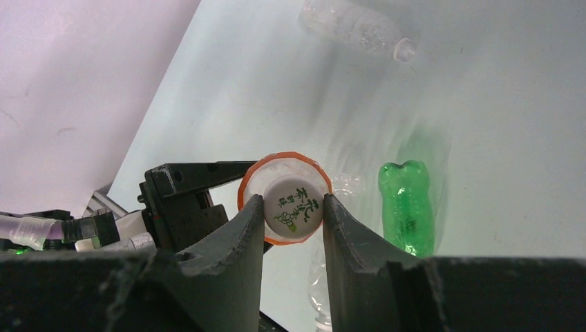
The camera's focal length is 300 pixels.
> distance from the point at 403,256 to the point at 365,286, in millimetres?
Best guess: 18 millimetres.
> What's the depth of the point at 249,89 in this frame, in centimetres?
Around 58.4 centimetres.
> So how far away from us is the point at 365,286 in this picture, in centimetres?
About 6.4 centimetres.
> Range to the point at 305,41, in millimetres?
Estimated at 552 millimetres.
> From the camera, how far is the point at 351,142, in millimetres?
457 millimetres.
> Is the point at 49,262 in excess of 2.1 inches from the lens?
no
